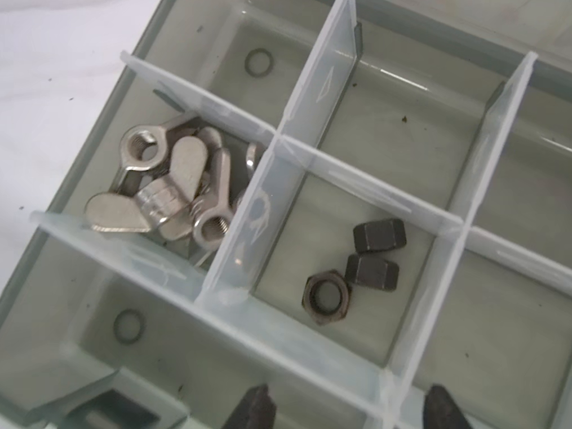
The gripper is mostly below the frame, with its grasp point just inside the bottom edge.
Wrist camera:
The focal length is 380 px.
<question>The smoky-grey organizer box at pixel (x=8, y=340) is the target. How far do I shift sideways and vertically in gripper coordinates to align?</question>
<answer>0.131 metres to the left; 0.030 metres down</answer>
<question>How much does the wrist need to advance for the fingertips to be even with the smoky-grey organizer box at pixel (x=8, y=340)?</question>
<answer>0.049 metres</answer>
